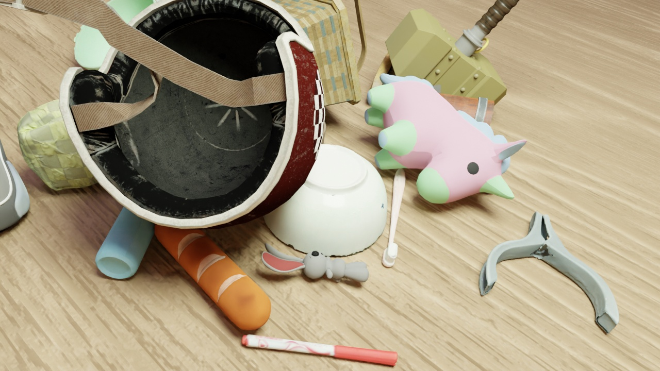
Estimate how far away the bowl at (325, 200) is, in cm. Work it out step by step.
Opposite edges: (371, 163), (301, 252)
Real span across the view ≈ 13.4 cm
Span in pixels = √((371 − 301)² + (252 − 163)²) = 113 px
Focal length ≈ 470 px
Depth = focal length × real span / span in pixels = 470 × 13.4 / 113 = 55.7 cm
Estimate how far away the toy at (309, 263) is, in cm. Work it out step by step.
Opposite edges: (261, 257), (368, 272)
Real span across the view ≈ 11.3 cm
Span in pixels = √((368 − 261)² + (272 − 257)²) = 108 px
Depth = focal length × real span / span in pixels = 470 × 11.3 / 108 = 49.2 cm
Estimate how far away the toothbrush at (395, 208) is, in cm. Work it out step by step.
Opposite edges: (402, 169), (388, 267)
Real span across the view ≈ 12.3 cm
Span in pixels = √((402 − 388)² + (267 − 169)²) = 99 px
Depth = focal length × real span / span in pixels = 470 × 12.3 / 99 = 58.4 cm
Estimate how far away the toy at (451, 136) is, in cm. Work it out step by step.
Opposite edges: (367, 108), (513, 197)
Real span across the view ≈ 22.6 cm
Span in pixels = √((513 − 367)² + (197 − 108)²) = 171 px
Depth = focal length × real span / span in pixels = 470 × 22.6 / 171 = 62.1 cm
